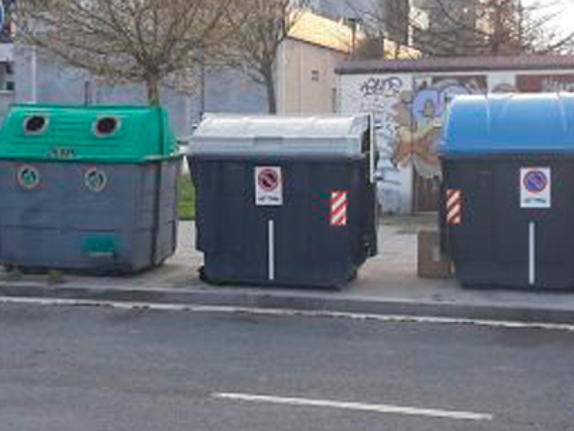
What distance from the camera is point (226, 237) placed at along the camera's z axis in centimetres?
989

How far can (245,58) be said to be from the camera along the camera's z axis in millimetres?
24054

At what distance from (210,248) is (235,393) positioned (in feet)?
11.8

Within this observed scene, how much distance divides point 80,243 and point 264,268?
1.73 meters

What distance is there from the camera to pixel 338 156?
9591 mm

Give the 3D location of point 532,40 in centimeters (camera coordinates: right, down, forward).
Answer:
(572, -409, 2636)

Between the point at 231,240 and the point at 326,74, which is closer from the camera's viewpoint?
the point at 231,240

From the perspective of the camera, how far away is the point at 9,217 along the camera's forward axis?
1030 cm

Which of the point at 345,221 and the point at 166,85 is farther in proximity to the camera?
the point at 166,85

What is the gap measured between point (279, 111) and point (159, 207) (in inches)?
608

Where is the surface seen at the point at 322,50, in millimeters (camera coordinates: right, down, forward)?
(914, -4260, 28962)

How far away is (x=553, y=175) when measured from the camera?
369 inches

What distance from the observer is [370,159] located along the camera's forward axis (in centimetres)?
1003

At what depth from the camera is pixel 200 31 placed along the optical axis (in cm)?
1889

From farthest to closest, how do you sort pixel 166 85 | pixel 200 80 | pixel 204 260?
pixel 200 80 → pixel 166 85 → pixel 204 260

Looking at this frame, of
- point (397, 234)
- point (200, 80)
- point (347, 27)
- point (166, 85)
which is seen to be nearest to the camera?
point (397, 234)

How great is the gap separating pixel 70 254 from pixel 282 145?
2202 millimetres

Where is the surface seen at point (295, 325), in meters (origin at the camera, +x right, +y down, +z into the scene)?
(0.06, 0.83, 8.58)

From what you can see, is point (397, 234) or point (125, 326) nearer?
point (125, 326)

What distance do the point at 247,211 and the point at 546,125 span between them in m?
2.65

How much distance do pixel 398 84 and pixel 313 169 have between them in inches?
234

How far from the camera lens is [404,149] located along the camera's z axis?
604 inches

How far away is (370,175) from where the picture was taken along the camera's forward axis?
33.0ft
